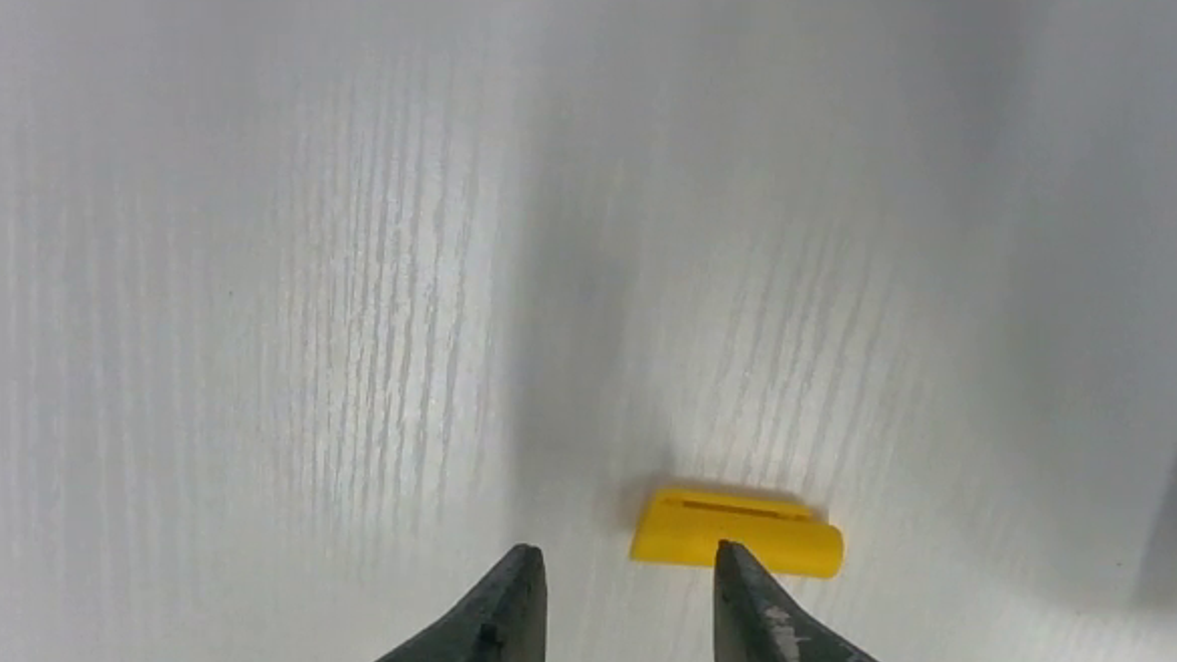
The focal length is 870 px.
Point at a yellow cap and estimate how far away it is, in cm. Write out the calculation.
Location: (691, 518)
Edges: (639, 522), (841, 541)
Span in the image = √((841 - 639)² + (541 - 522)²) = 203 px
True span ≈ 4.2 cm
Distance = focal length × true span / span in the image = 870 × 4.2 / 203 = 18.0 cm
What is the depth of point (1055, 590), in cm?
19.0
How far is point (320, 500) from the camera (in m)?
0.171
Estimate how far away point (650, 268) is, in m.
0.161
